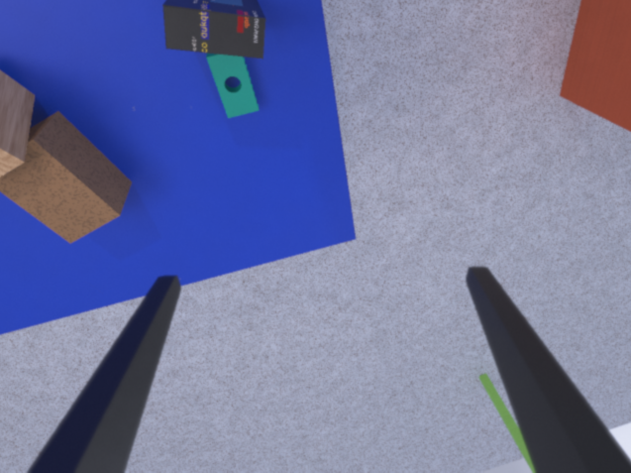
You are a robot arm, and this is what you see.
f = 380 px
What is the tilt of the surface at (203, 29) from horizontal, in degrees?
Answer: 0
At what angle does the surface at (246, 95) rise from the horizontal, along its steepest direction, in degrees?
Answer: 0
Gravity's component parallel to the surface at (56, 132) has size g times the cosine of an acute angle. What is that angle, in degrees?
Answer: 0
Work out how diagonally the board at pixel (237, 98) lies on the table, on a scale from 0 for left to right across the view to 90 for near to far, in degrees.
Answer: 79
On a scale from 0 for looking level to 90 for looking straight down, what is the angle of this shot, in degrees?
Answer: 48
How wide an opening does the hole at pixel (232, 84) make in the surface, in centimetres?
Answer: 1.6
